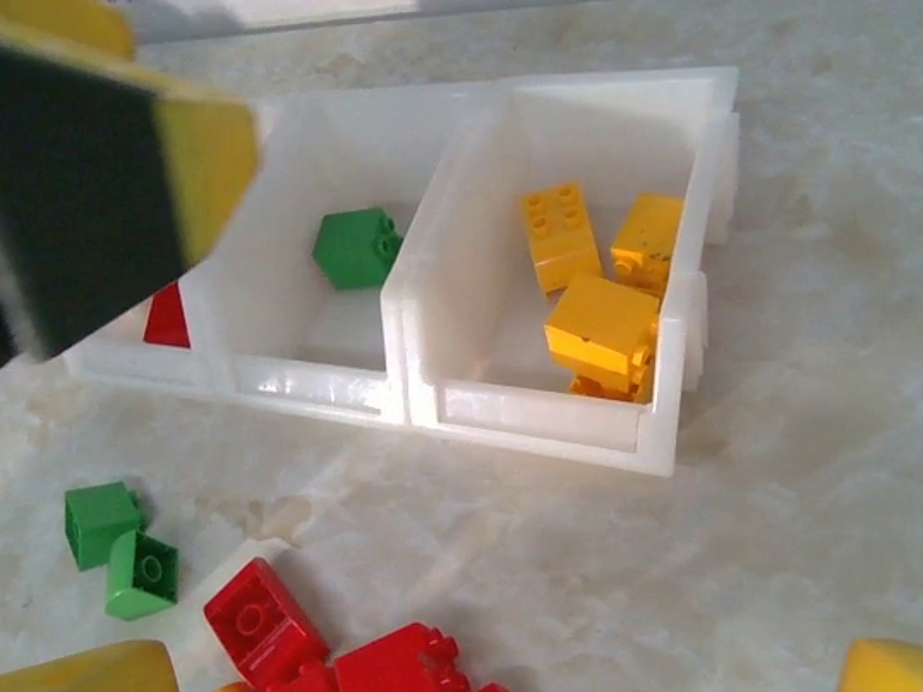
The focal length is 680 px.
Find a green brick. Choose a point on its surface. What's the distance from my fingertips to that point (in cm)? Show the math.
Where the fingertips would meet: pixel (509, 674), depth: about 9.3 cm
Green brick: pixel (355, 244), depth: about 38.3 cm
Ahead = object depth - fingertip depth = 38.3 - 9.3 = 29.0 cm
Right of the fingertips: about -8.5 cm
Down from the fingertips: about -13.4 cm
Straight-line distance = sqrt(ahead^2 + right^2 + down^2) = sqrt(29.0^2 + (-8.5)^2 + (-13.4)^2) = 33.1 cm
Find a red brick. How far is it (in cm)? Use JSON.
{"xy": [167, 320], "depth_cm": 41.5}
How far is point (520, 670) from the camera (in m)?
0.278
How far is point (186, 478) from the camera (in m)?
0.381
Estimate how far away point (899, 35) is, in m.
0.390
